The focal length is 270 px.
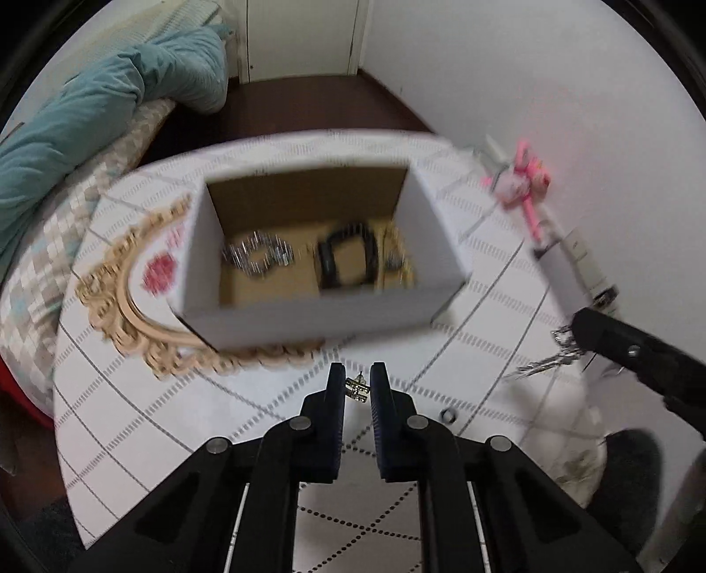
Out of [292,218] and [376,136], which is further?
[376,136]

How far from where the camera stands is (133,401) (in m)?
0.15

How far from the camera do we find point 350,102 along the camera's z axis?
1.32m

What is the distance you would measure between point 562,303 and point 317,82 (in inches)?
79.29

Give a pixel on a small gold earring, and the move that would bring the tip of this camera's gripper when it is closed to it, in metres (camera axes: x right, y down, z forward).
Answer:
(358, 389), offset (0.002, 0.012, 0.004)

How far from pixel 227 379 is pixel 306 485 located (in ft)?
0.31

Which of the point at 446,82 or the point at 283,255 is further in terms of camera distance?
the point at 446,82

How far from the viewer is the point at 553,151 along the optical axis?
54.4 cm

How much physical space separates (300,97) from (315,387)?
1.76 m

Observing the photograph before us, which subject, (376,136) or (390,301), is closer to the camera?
(390,301)

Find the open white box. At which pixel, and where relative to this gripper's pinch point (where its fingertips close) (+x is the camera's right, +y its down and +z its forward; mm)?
[309, 318], offset (-28, -23, 32)

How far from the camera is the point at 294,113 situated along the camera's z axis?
1186mm

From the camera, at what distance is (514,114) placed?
0.62 meters

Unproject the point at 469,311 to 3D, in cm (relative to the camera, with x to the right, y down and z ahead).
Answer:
(10.3, 1.1, 23.0)

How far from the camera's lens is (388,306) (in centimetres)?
17.2

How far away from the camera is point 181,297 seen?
128 mm

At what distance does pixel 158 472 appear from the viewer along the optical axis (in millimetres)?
132

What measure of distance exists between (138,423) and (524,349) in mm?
345

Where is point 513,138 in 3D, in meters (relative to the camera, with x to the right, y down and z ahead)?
(0.528, -0.539, 0.672)
